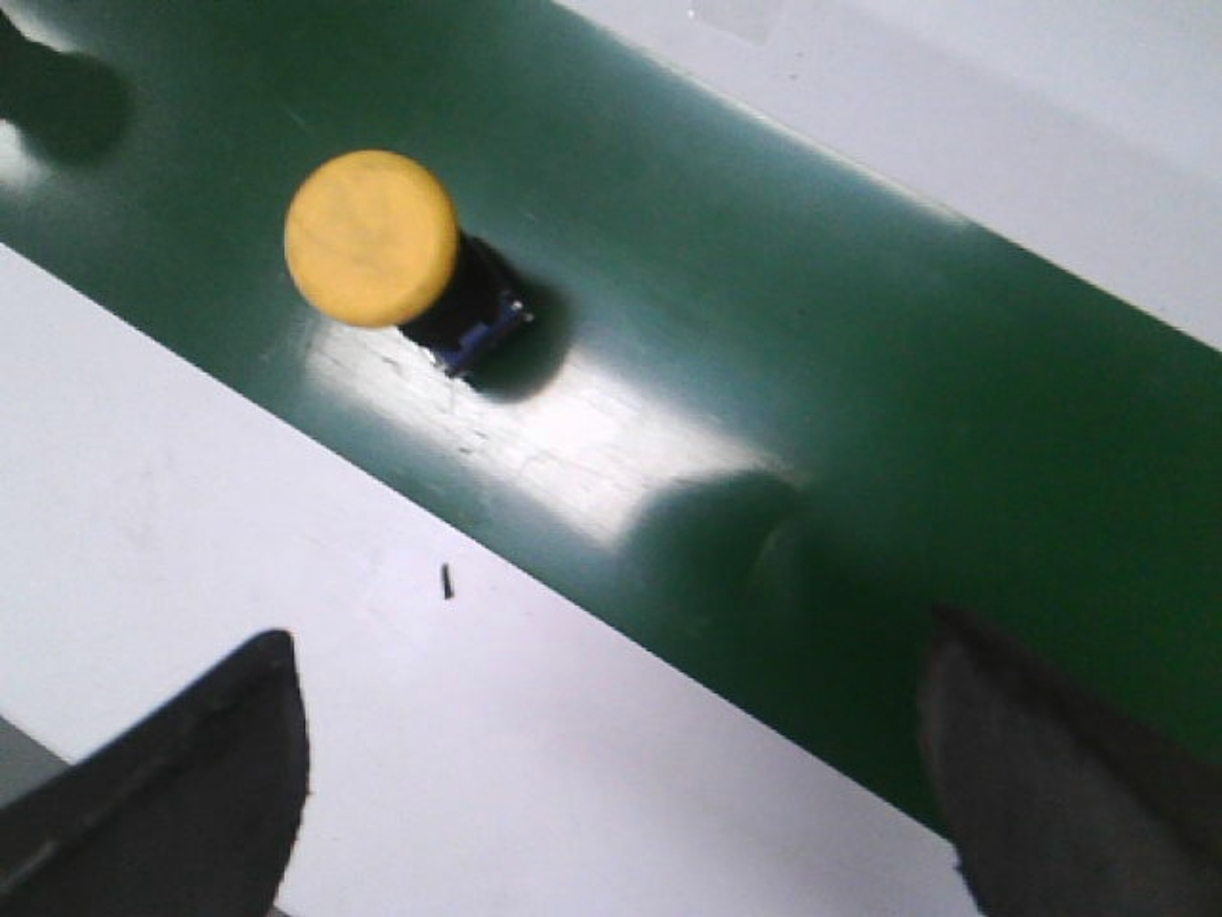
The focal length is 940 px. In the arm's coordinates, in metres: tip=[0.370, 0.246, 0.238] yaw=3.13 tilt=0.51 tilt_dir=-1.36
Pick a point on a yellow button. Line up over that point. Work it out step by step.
Yellow button: pixel (371, 228)
Where the gripper would land: (692, 621)
Offset right in the image ≈ -0.053 m
Offset up in the image ≈ 0.079 m
Image right, in the arm's axes = (cos(yaw), sin(yaw)) = (cos(3.13), sin(3.13)) = (-1.000, 0.012)
Image up, in the arm's axes = (-sin(yaw), cos(yaw)) = (-0.012, -1.000)
Move = offset right × image right + offset up × image up = -0.053 × (-1.000, 0.012) + 0.079 × (-0.012, -1.000) = (0.052, -0.080) m
Target = tip + move = (0.370, 0.246) + (0.052, -0.080) = (0.422, 0.166) m
Distance to move = √(0.052² + (-0.080)²) = 0.095 m
Lined up before moving (within 0.02 m)? 0.095 ≥ 0.02, so no
